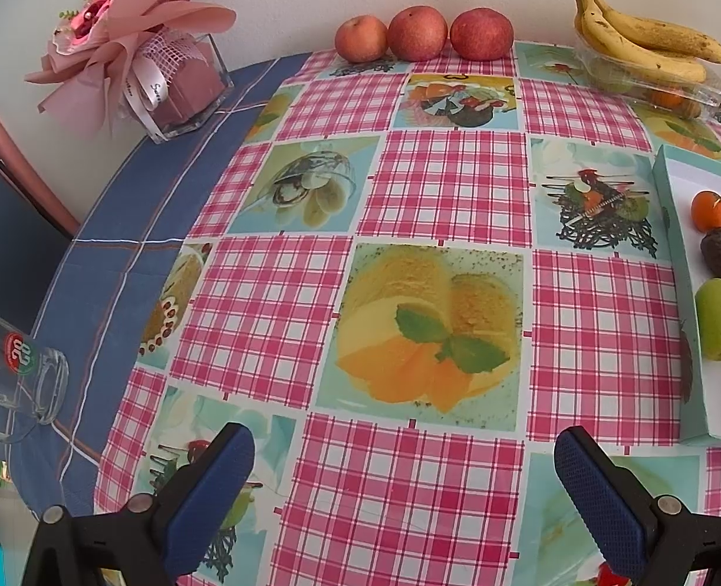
(1) I need to know: is pixel (625, 173) over 140 mm from the camera?
a: Yes
b: No
Solution: a
(2) I need to know: is pixel (427, 280) over 500 mm from the camera?
a: No
b: Yes
Solution: a
(3) I need to know: is pixel (273, 64) over 800 mm from the camera?
a: No
b: Yes
Solution: a
(4) I need to know: is pixel (523, 539) over 300 mm from the camera?
a: Yes
b: No
Solution: b
